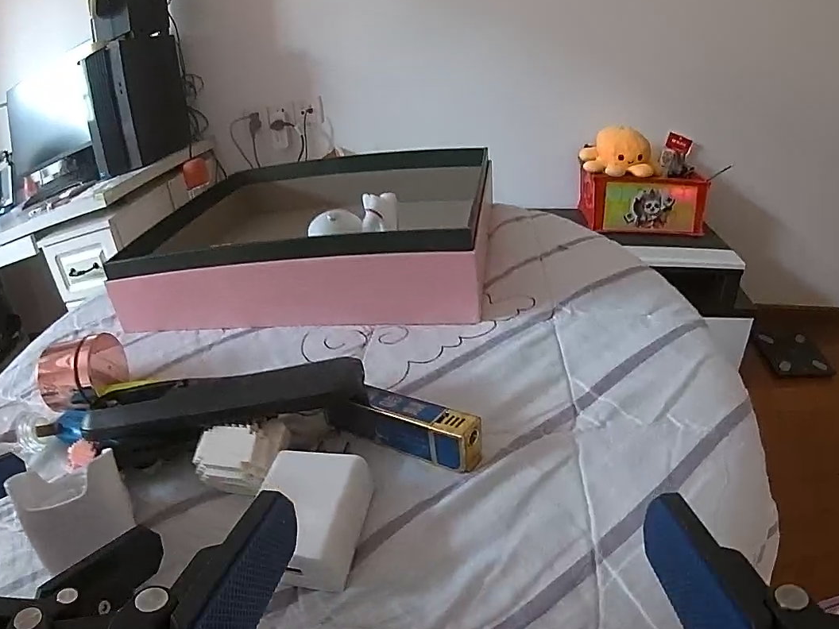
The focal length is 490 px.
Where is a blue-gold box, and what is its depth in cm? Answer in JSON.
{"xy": [425, 425], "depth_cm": 19.4}
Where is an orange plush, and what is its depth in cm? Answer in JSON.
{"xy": [624, 151], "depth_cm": 108.1}
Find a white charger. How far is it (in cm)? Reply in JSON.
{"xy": [322, 516], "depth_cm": 16.1}
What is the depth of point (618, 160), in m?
1.092
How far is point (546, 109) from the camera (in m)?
1.206
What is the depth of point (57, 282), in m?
0.935
